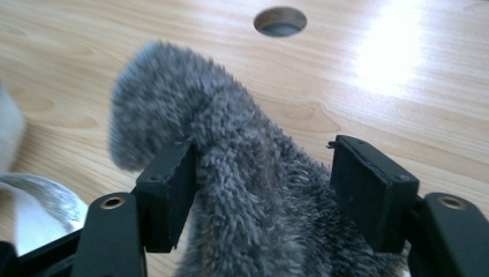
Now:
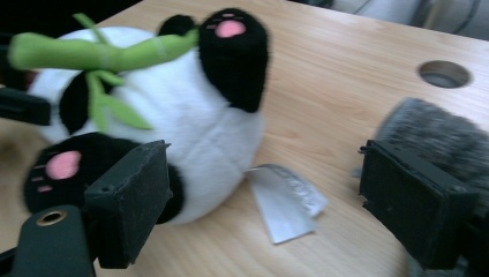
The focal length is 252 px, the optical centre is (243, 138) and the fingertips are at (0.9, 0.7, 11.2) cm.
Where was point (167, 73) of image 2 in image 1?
out of view
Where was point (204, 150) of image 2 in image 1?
out of view
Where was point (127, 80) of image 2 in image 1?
out of view
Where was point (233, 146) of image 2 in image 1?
out of view
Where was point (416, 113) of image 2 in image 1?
[151, 65]
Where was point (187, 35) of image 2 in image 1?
out of view
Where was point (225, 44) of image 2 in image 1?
out of view
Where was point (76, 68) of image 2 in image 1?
out of view
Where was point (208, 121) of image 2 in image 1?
out of view
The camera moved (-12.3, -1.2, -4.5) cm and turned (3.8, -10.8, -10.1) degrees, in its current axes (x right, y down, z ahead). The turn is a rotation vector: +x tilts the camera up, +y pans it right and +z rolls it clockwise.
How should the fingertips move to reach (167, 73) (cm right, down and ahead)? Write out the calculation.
Match in image 1: out of view, so can't triangulate
Depth by eye ~ 16.3 cm
Right of the camera = (x - centre x) * depth / focal length = (167 - 243) * 16.3 / 252 = -4.9 cm
Down from the camera = (y - centre y) * depth / focal length = (73 - 138) * 16.3 / 252 = -4.2 cm
Offset = (right, down, depth) - fingertips = (-4.9, -4.2, 16.3) - (0.9, 0.7, 11.2) = (-5.8, -4.9, 5.1) cm
Between the fingers? no
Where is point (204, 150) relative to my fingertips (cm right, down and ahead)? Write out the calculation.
Match in image 1: out of view, so can't triangulate
Depth by eye ~ 16.1 cm
Right of the camera = (x - centre x) * depth / focal length = (204 - 243) * 16.1 / 252 = -2.5 cm
Down from the camera = (y - centre y) * depth / focal length = (150 - 138) * 16.1 / 252 = 0.8 cm
Offset = (right, down, depth) - fingertips = (-2.5, 0.8, 16.1) - (0.9, 0.7, 11.2) = (-3.4, 0.1, 4.9) cm
Between the fingers? no
